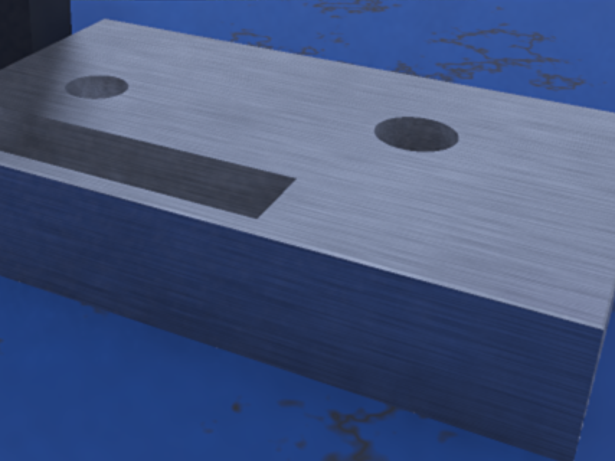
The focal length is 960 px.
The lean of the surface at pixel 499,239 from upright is 90 degrees.
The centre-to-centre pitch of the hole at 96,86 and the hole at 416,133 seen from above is 8.8 cm.
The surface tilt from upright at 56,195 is 0 degrees.
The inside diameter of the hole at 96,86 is 1.8 cm.
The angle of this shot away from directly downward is 60 degrees.
